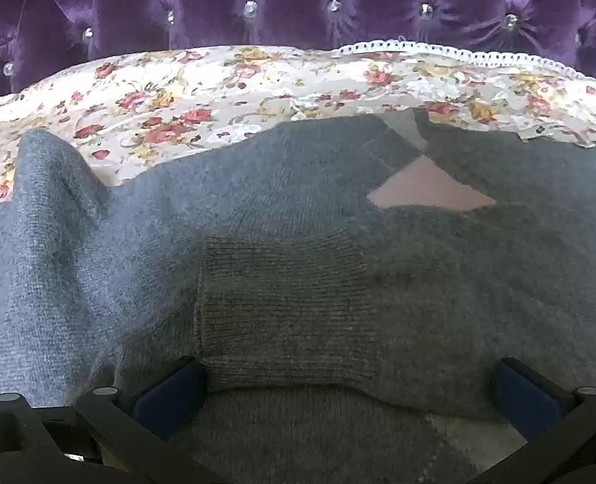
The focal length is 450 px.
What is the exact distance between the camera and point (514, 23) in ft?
1.29

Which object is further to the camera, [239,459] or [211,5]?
[211,5]

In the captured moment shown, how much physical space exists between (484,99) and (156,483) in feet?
1.11

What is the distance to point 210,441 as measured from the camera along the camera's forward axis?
0.12m

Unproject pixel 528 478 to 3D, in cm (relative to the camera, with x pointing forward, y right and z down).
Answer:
(5.8, 3.6, 3.9)

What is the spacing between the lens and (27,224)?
151 mm

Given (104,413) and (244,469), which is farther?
(244,469)

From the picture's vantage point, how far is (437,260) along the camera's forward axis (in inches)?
6.75

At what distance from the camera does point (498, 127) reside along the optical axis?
0.918 ft

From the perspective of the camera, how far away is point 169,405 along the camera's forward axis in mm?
109

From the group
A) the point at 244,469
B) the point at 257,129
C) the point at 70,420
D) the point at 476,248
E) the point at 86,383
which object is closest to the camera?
the point at 70,420

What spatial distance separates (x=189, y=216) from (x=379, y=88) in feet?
0.66

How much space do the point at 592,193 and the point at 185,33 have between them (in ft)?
1.38

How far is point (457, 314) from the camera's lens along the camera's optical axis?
150mm

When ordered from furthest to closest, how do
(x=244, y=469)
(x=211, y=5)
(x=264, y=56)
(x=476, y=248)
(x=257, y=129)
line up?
(x=211, y=5), (x=264, y=56), (x=257, y=129), (x=476, y=248), (x=244, y=469)

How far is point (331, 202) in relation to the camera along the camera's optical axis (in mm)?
202

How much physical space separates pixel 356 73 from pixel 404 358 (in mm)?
266

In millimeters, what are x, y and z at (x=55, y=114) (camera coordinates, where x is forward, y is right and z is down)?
(342, -215, -112)

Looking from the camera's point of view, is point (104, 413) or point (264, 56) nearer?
point (104, 413)

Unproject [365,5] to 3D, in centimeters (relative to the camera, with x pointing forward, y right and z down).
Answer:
(41.9, 6.5, -24.8)

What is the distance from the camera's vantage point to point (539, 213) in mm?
193

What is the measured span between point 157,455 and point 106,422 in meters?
0.02

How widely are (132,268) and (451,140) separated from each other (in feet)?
0.62
